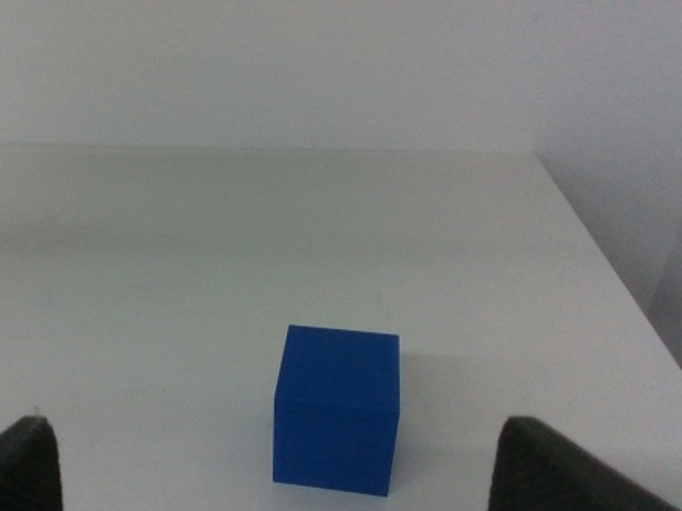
How far does the hand need to go straight ahead to be even with the blue cube? Answer: The blue cube: 14.4 cm.
The blue cube — left of the gripper or not? Yes or no? Answer: no
